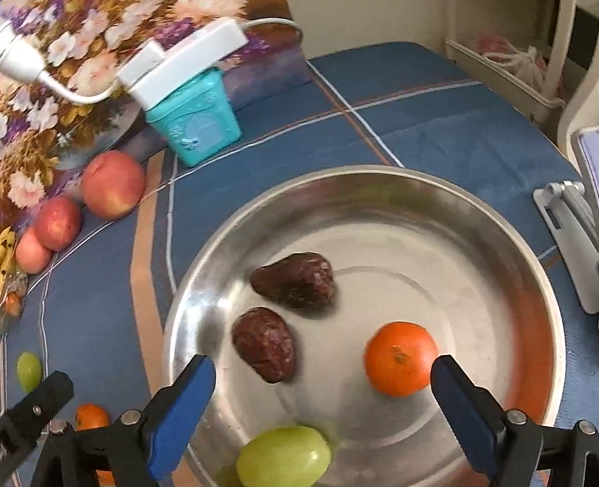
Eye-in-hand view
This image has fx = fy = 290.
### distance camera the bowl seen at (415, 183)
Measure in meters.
0.165 meters

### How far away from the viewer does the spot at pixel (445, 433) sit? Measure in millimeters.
114 millimeters

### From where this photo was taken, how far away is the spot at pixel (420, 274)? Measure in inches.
6.4 inches

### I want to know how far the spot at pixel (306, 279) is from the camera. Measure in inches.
6.0 inches

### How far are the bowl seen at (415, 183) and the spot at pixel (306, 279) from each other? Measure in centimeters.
9.0 centimeters

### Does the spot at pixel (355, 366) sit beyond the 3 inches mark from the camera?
Yep

